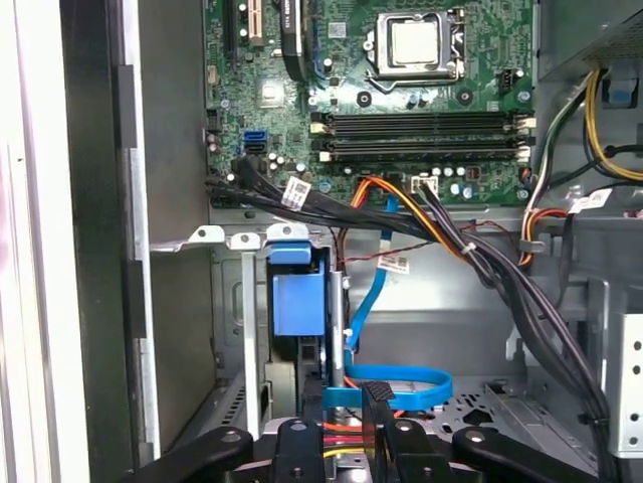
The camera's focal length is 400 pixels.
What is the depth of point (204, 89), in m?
0.301
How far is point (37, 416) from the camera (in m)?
0.347
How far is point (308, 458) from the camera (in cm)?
9.5
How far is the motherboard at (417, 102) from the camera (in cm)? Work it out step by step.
Real size ~ 24.5 cm
Edges: (207, 102), (531, 102)
Apparent size = 531 - 207 = 324 px
Depth = focal length * real size / apparent size = 400 * 24.5 / 324 = 30.2 cm
